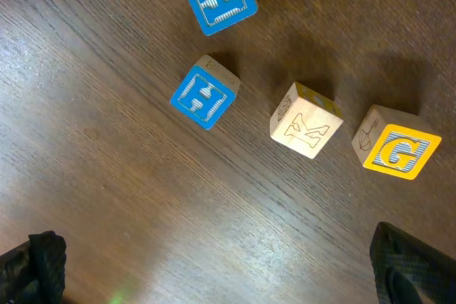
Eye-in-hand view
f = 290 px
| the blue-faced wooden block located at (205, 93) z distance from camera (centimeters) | 16.8 |
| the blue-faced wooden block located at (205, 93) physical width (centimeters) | 2.9 |
